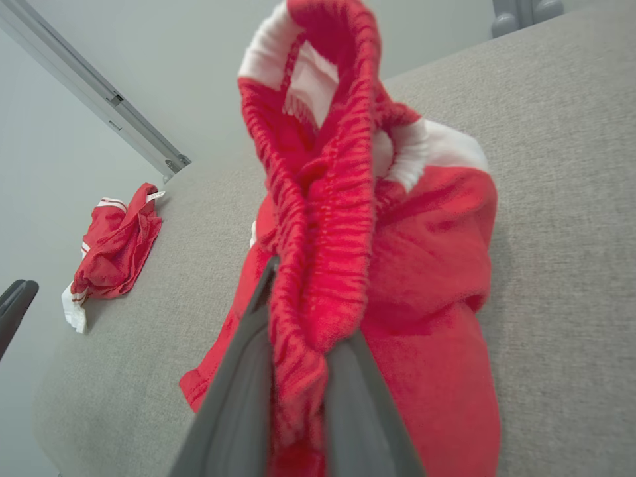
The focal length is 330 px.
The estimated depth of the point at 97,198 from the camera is 820mm.
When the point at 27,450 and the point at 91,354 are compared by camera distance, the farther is the point at 27,450.
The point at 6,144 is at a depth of 661mm.
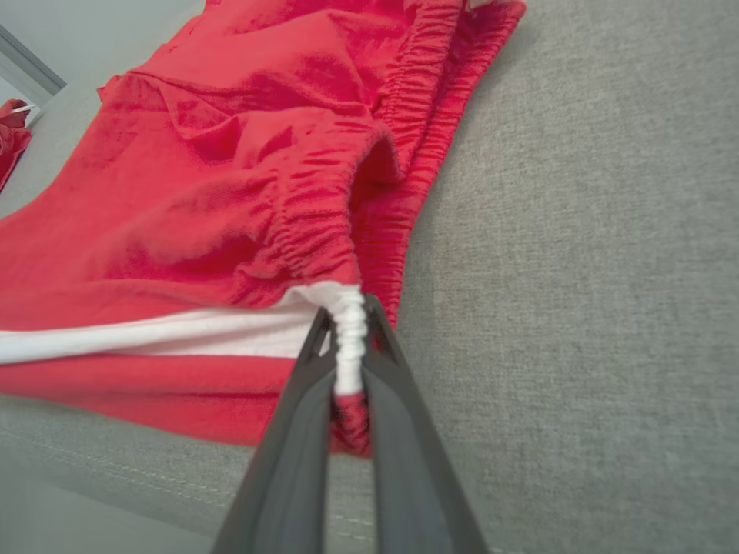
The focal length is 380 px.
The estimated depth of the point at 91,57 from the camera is 838mm.
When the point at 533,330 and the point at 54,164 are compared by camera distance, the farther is the point at 54,164.
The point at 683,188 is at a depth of 117mm.
